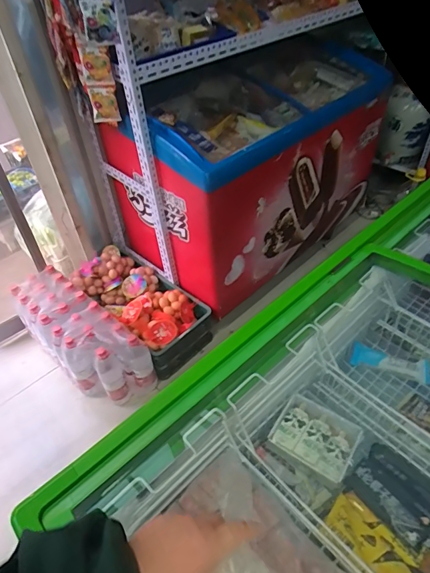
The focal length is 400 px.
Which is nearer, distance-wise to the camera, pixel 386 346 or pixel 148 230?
pixel 386 346

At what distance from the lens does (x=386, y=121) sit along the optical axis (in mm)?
2178

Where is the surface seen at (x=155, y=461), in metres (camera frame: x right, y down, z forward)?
(-0.102, 0.301, 0.684)

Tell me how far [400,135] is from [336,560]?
211.4 centimetres

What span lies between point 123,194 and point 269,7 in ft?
3.397

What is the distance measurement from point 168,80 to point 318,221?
965 millimetres

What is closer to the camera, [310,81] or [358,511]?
[358,511]

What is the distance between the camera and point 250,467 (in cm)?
79.3

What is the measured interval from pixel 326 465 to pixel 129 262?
4.312 ft

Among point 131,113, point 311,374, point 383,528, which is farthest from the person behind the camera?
point 131,113

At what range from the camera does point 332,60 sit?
6.165 ft

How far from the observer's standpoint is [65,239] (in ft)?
6.371

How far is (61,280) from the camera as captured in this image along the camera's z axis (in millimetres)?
1671

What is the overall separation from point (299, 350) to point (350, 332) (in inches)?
10.34

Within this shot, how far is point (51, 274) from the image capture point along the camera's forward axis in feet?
5.526

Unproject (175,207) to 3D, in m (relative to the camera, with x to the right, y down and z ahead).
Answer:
(-0.148, -0.294, 1.484)

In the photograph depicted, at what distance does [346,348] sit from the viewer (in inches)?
42.85

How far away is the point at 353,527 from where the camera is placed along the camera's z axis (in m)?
0.770

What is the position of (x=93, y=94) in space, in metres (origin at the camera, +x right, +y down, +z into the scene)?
(-0.396, -0.624, 1.297)

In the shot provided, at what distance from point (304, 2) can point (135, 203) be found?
109.1 cm

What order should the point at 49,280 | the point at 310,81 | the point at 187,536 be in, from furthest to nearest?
1. the point at 310,81
2. the point at 49,280
3. the point at 187,536

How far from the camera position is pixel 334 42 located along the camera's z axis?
1.985 m

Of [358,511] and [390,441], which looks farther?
[390,441]
